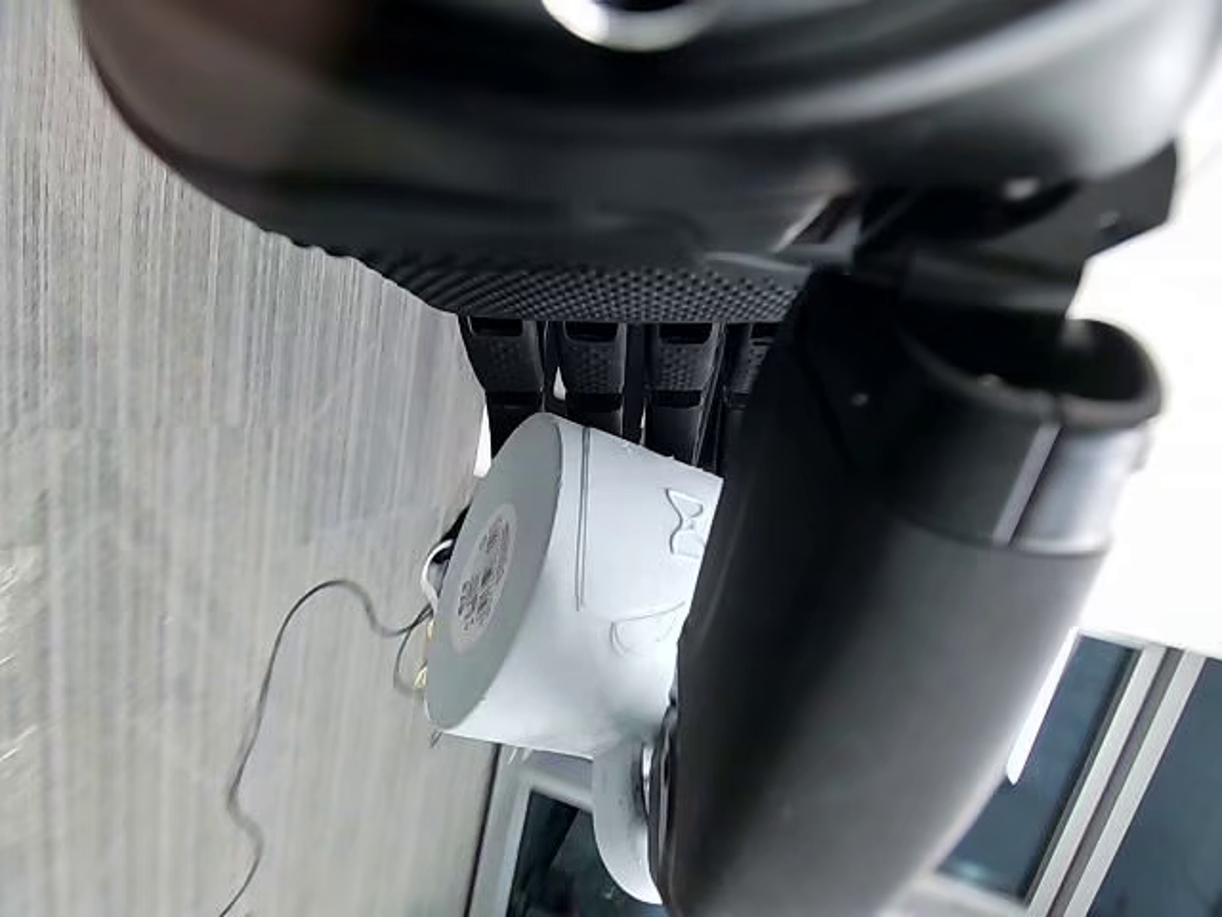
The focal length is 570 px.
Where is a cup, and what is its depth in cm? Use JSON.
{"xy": [560, 595], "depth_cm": 9.9}
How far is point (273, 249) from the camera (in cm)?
85.8
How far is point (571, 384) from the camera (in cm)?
14.4
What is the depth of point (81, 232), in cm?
62.5
